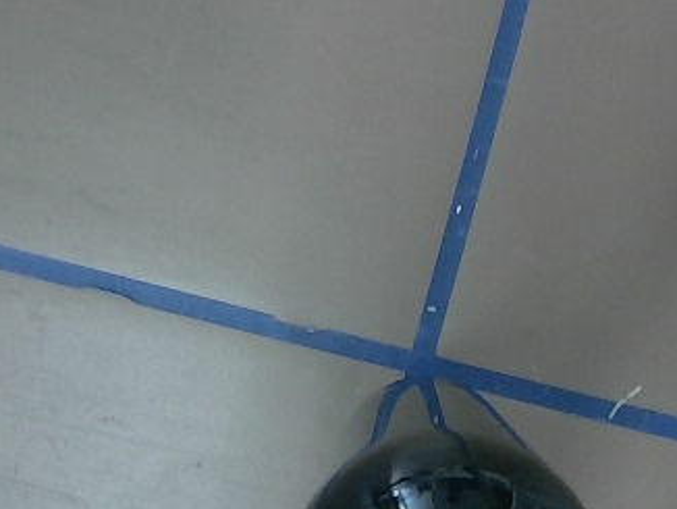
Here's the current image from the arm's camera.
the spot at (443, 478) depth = 19 cm
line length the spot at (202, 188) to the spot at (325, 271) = 6 cm
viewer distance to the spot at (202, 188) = 40 cm
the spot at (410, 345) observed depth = 40 cm
